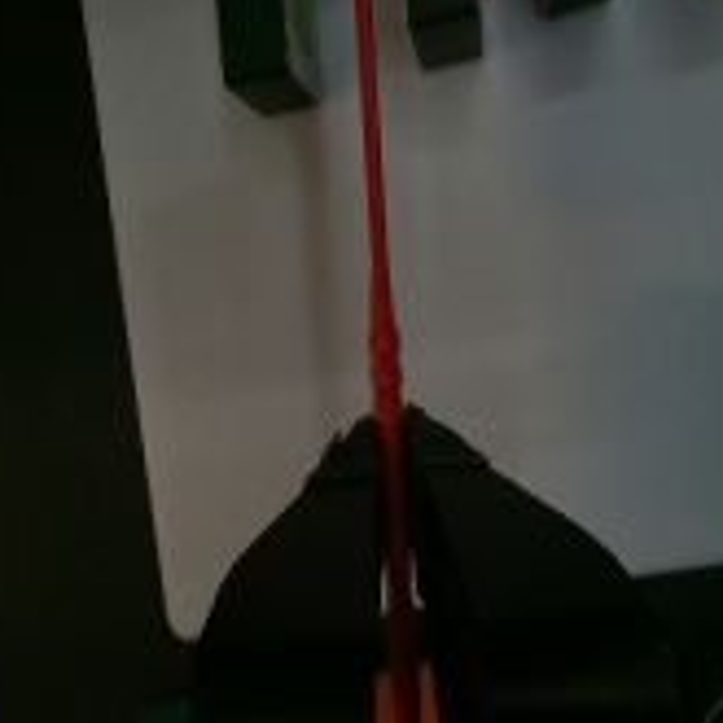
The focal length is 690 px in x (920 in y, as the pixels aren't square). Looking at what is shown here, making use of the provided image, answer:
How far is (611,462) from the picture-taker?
21.1 cm

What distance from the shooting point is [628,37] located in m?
0.205

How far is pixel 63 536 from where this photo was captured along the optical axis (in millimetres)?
256

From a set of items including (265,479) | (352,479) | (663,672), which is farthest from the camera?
(265,479)

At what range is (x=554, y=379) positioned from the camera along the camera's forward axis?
0.214 metres

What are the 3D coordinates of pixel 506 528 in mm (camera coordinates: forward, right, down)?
(92, 19, 17)

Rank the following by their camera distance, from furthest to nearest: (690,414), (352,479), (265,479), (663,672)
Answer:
1. (265,479)
2. (690,414)
3. (352,479)
4. (663,672)

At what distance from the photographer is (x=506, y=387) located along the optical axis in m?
0.217

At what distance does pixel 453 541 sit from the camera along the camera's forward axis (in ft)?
0.295

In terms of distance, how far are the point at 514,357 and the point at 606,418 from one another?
0.031 m

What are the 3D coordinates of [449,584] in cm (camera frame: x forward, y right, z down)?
(8.8, 1.1, 2.2)

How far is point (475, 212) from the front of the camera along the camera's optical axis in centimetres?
21.7

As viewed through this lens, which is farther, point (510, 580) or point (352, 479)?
point (352, 479)

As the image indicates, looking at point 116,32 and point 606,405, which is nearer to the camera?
point 606,405

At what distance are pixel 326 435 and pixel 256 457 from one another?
26 millimetres

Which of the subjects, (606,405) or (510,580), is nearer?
(510,580)

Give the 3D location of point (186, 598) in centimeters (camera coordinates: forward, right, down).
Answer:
(24.5, -6.3, 6.4)

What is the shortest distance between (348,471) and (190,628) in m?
0.161

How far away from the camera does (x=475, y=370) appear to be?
0.718 feet

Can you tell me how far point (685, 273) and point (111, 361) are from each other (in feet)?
0.636

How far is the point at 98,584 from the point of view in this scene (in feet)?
0.831

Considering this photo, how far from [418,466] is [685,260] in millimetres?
134

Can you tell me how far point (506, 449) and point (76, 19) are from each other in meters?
0.189
